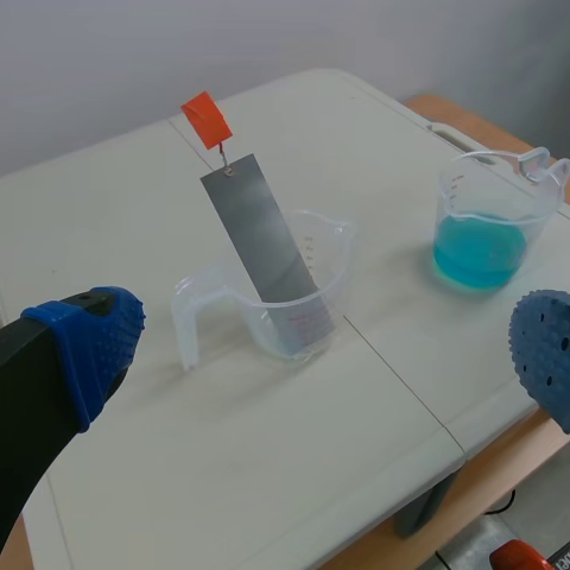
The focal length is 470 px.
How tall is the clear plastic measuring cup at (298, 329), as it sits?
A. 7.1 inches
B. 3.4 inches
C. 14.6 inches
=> B
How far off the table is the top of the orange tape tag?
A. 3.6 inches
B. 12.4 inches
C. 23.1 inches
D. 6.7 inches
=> D
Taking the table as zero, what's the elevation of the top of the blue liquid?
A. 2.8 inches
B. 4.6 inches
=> A
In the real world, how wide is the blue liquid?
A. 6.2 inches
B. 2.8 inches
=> B
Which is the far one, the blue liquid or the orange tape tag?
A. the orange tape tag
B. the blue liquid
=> B
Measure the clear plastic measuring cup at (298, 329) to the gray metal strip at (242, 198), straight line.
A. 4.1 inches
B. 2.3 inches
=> A
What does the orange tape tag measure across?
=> 0.8 inches.
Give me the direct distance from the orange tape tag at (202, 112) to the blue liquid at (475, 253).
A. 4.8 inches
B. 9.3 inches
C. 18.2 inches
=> B
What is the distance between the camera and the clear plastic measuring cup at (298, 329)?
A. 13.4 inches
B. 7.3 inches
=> A
